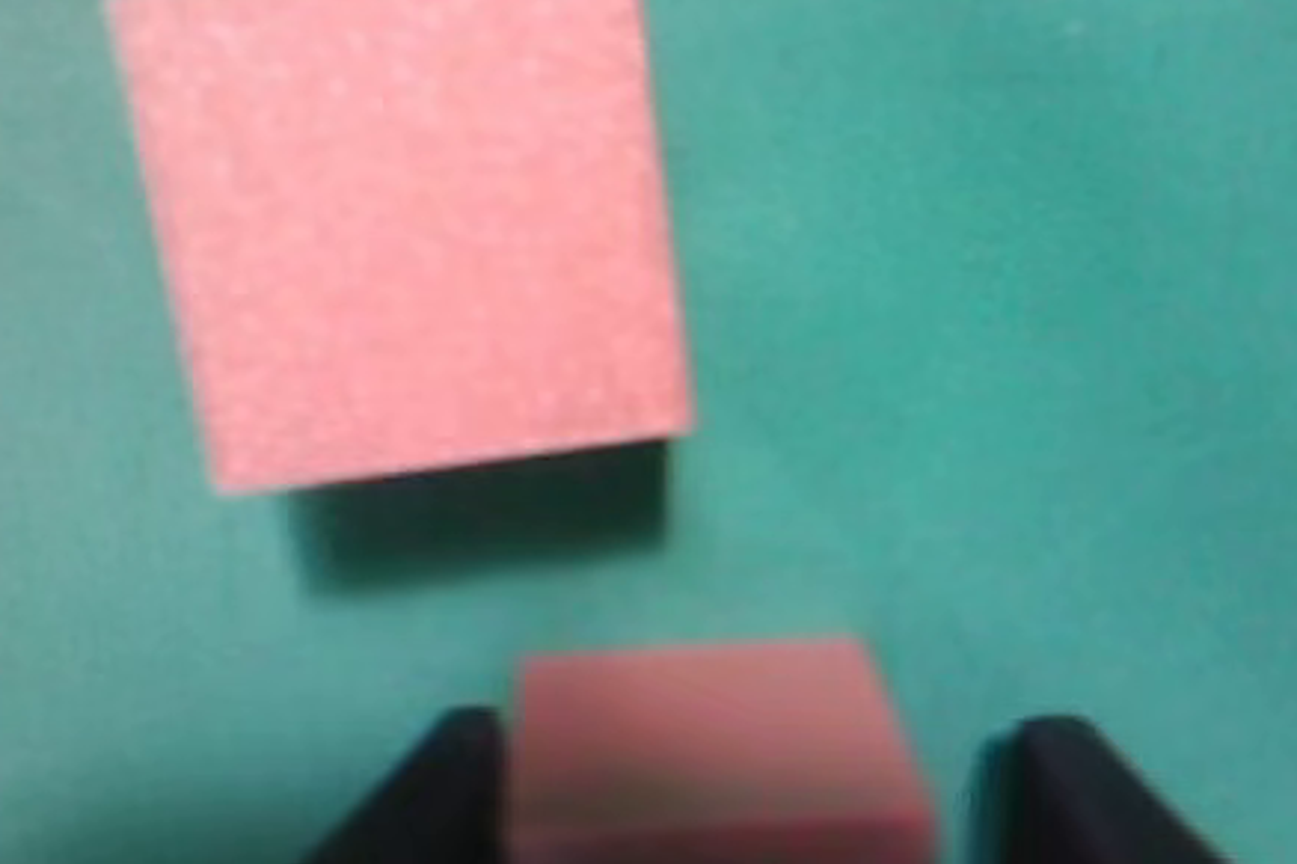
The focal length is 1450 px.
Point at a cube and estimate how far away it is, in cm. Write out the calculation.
Location: (402, 170)
Endpoints: (159, 246), (660, 180)
Span in pixels = √((660 − 159)² + (246 − 180)²) = 505 px
Physical span ≈ 3.0 cm
Distance = focal length × physical span ÷ span in pixels = 1450 × 3.0 ÷ 505 = 8.6 cm
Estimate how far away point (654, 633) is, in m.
0.127
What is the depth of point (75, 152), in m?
0.112
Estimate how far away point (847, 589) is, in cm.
12.8
